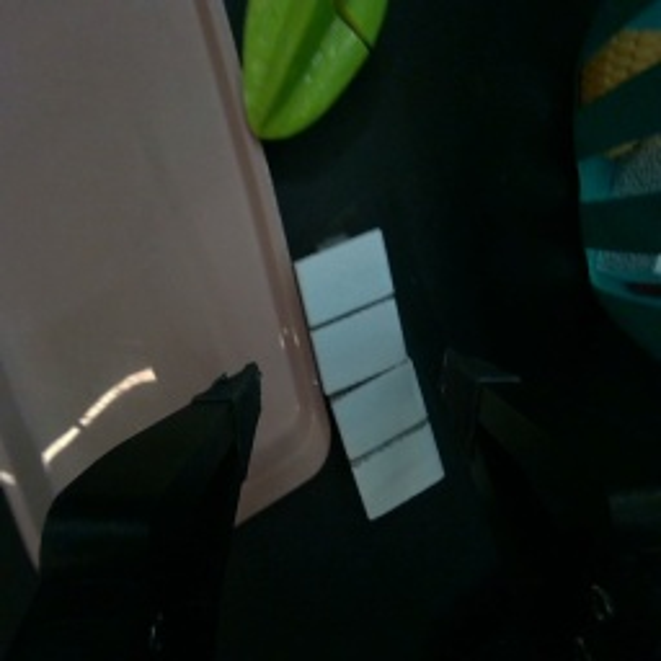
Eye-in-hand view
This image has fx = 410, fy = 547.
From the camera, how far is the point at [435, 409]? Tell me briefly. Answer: Close to 0.239 m.
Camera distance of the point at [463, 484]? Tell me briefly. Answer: 0.245 m, roughly.
